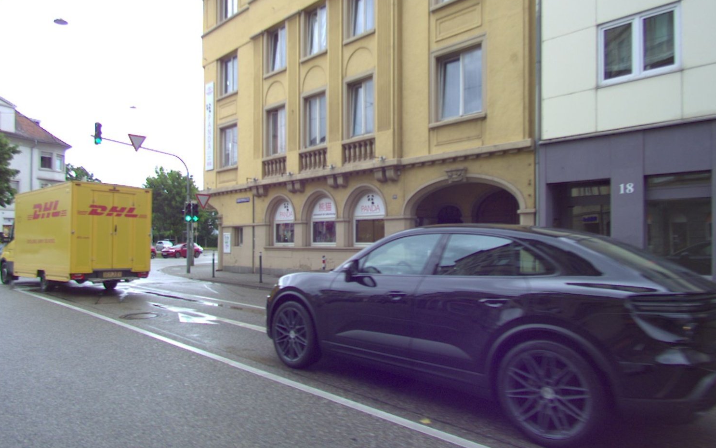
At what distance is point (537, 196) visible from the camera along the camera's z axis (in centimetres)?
1205

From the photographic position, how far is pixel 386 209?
15590 millimetres

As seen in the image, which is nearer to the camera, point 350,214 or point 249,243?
point 350,214

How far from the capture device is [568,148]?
1150 cm

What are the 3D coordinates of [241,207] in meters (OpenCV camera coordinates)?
(-5.17, -0.72, 20.88)

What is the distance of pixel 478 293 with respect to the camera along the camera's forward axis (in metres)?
3.95

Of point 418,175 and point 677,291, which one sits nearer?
point 677,291

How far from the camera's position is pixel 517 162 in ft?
40.5

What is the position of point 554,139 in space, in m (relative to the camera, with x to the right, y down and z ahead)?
(4.60, -1.93, 11.69)

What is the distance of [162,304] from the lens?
1018cm

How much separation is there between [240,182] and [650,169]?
1530 cm

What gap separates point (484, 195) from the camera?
50.6ft

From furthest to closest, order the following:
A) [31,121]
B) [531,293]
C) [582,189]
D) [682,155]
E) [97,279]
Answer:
1. [31,121]
2. [582,189]
3. [97,279]
4. [682,155]
5. [531,293]

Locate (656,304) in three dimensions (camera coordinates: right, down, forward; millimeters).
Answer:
(1942, 507, 3263)

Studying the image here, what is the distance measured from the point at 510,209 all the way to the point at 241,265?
11617mm

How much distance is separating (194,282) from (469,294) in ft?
47.8

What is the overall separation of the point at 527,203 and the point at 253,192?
37.8ft

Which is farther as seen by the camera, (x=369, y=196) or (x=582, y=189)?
(x=369, y=196)

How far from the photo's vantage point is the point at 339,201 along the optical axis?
1661cm

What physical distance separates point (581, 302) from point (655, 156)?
8601mm

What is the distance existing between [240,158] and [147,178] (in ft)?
126

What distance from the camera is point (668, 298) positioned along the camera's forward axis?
317 centimetres

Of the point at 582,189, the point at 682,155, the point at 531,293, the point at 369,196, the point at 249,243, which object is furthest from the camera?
the point at 249,243
